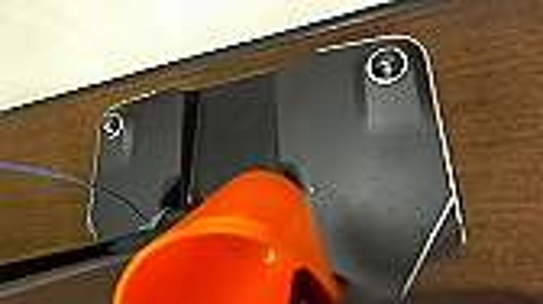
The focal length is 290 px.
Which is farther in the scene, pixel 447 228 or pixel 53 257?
pixel 447 228

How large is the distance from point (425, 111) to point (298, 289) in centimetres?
36.9

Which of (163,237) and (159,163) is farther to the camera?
(159,163)

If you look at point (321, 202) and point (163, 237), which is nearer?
point (163, 237)

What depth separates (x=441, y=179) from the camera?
1.215 feet

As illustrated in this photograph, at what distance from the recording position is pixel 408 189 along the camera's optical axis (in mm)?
381

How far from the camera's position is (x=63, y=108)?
94.9 cm

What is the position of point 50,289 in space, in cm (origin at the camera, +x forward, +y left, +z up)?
(18.1, 13.8, -8.6)

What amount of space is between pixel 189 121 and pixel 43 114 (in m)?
0.776

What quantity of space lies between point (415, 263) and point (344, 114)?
0.721ft

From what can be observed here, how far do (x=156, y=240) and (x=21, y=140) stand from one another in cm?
113.8

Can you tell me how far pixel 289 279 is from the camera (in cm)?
16.2

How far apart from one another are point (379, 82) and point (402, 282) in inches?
10.59

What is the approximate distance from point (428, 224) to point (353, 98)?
20.0cm

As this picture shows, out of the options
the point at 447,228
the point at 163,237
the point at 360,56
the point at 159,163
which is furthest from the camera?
the point at 159,163

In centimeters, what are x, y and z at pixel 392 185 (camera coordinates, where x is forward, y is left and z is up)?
(39.1, -16.3, -4.6)

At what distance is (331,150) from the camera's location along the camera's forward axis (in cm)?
43.4

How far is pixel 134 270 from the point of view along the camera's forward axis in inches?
4.21

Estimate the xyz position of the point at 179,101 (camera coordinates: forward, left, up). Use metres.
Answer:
(0.575, 0.180, 0.099)

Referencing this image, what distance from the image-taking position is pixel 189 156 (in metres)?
0.560

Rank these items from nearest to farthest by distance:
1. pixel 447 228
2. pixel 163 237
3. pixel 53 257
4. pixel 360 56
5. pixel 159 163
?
pixel 163 237
pixel 53 257
pixel 447 228
pixel 360 56
pixel 159 163

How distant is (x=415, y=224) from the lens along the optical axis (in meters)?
0.367

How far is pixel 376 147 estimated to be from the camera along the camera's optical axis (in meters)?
0.410
